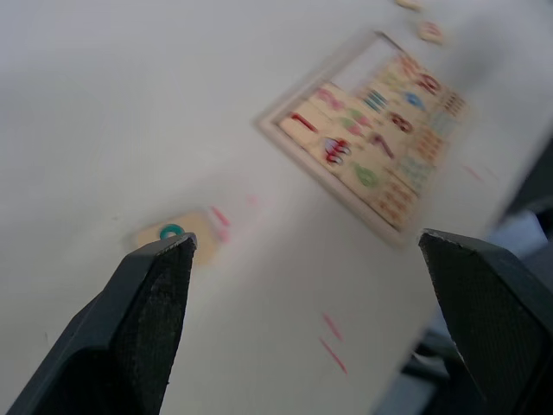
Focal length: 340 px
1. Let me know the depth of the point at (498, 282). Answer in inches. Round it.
roughly 3 inches
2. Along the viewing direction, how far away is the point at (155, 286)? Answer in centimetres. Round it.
roughly 7 centimetres
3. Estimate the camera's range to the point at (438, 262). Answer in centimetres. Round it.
roughly 9 centimetres
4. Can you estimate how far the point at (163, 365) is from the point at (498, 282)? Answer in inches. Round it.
roughly 3 inches
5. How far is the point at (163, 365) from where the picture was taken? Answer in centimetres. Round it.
roughly 7 centimetres
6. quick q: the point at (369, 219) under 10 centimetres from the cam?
nope
